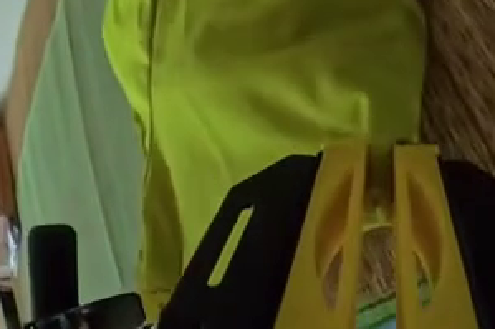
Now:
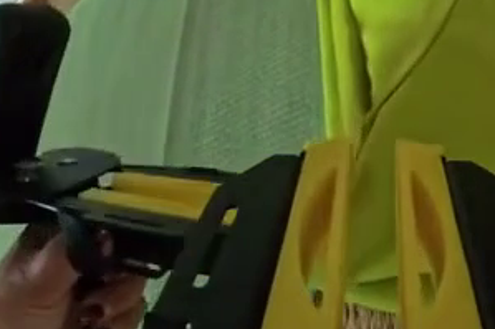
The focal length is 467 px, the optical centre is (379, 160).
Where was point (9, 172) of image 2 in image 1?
moved
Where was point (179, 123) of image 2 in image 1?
[104, 217]
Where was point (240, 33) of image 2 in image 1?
[110, 140]
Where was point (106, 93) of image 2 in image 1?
[65, 201]
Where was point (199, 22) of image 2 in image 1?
[90, 134]
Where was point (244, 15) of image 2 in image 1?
[108, 125]
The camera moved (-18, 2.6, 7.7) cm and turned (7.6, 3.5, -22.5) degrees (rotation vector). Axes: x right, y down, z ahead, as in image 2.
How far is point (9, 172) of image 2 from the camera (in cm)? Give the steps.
Same point in image 1: it moved, so can't triangulate
Depth ~ 18.2 cm
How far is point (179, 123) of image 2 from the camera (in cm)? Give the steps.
Same point in image 1: (104, 217)
Lens distortion: too large to triangulate
Depth ~ 36.7 cm
